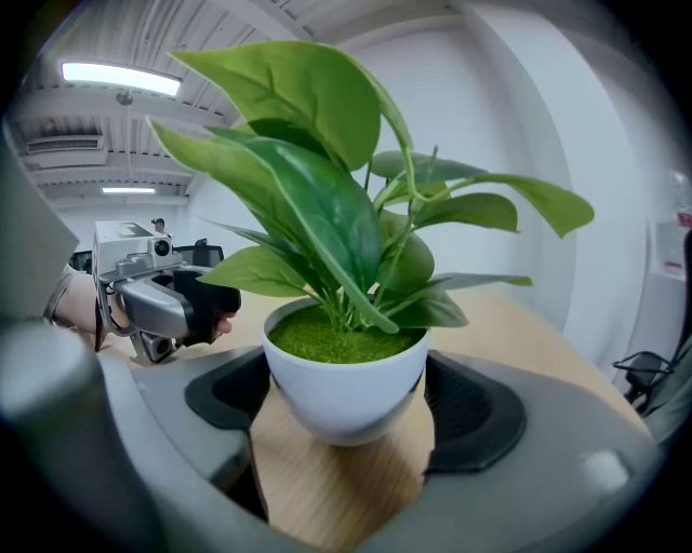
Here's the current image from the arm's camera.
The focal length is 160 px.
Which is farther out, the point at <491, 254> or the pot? The point at <491, 254>.
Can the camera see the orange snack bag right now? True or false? False.
